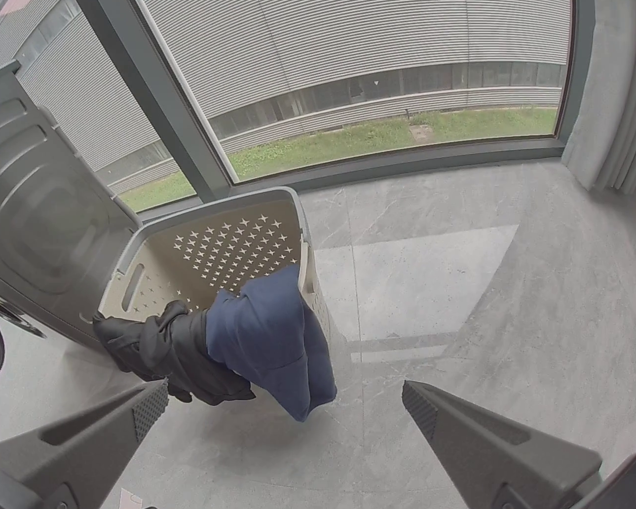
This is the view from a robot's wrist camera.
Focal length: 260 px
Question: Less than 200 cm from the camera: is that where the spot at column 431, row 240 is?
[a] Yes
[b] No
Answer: a

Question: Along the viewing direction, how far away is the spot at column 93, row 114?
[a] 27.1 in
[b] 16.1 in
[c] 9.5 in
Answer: a

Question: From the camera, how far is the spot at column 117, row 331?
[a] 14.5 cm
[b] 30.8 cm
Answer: b

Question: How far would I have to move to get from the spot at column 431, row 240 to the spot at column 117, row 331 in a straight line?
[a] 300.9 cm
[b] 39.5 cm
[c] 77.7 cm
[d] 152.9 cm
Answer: c

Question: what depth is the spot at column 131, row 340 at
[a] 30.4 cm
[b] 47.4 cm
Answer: a

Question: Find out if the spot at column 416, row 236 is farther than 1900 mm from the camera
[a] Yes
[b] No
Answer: b

